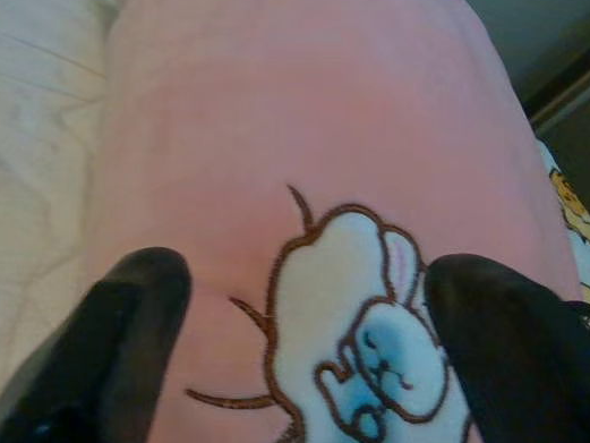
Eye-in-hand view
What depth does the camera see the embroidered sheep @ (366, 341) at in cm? about 13.5 cm
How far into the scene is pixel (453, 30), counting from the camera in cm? about 24.0 cm
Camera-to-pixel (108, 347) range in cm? about 6.3 cm
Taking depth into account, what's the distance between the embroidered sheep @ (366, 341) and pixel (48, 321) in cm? about 14.2 cm
